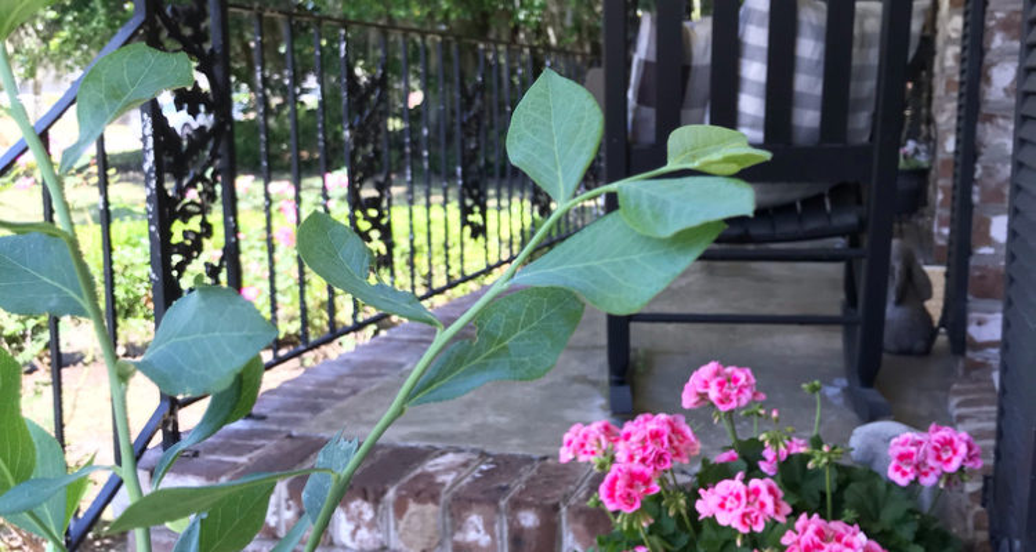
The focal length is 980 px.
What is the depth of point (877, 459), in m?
1.545
